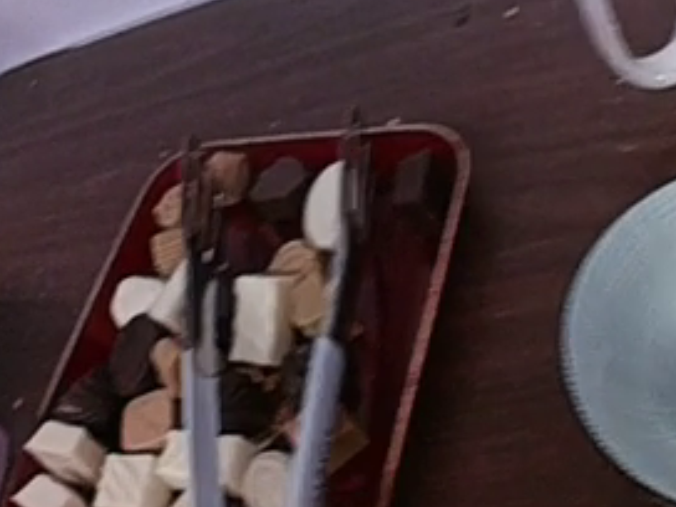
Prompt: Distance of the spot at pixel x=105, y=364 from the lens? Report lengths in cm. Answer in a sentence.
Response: From the lens, the spot at pixel x=105, y=364 is about 35 cm away.

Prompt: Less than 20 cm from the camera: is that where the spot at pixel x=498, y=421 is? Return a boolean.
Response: false

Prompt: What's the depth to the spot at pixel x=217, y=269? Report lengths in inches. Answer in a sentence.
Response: The camera is separated from the spot at pixel x=217, y=269 by 13 in.

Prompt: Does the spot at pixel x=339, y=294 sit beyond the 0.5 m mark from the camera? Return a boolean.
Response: false

